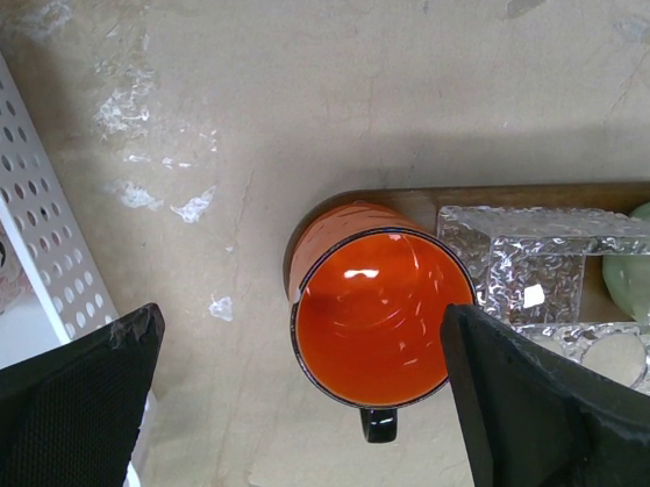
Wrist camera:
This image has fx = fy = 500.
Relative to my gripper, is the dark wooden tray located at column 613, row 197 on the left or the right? right
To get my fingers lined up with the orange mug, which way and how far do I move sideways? right by 3.1cm
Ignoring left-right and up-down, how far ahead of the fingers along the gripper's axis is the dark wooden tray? approximately 15.1cm
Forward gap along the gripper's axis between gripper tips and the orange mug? approximately 10.2cm
